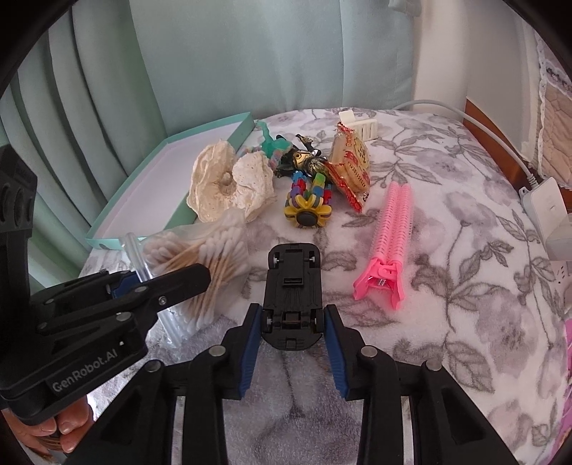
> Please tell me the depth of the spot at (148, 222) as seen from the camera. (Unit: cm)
about 25.8 centimetres
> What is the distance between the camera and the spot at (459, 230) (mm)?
about 150 millimetres
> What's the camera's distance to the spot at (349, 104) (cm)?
about 32.4 centimetres
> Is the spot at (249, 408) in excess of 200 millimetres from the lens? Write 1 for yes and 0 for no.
0
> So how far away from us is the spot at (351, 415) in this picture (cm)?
about 9.9 centimetres
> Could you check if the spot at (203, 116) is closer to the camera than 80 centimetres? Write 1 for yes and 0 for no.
1
